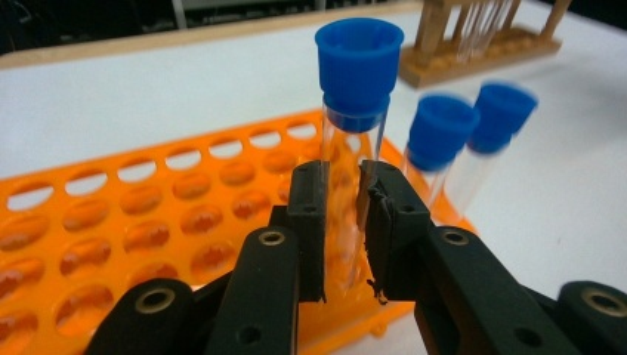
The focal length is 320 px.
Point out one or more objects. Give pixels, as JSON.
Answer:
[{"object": "blue-capped tube", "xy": [355, 139]}]

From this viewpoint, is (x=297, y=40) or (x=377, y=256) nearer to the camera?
(x=377, y=256)

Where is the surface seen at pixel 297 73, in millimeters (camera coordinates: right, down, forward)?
(-17, -112, 341)

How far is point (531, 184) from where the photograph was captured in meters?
0.238

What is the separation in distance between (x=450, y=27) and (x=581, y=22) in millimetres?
234

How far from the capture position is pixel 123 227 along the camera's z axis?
0.444 feet

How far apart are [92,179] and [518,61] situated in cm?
44.5

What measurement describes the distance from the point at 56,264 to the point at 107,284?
0.079ft

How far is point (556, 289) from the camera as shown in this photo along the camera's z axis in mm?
179

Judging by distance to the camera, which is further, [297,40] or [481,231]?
[297,40]

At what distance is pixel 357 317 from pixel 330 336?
0.014 metres

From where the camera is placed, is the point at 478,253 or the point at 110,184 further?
the point at 110,184

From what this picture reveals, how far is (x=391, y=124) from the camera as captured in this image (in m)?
0.283

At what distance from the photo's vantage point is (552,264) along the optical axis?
19.0cm

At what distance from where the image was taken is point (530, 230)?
207 mm

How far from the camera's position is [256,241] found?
0.232 ft

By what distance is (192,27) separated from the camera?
1.980 meters

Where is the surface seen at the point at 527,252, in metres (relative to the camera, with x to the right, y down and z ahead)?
(0.131, 0.045, 0.195)
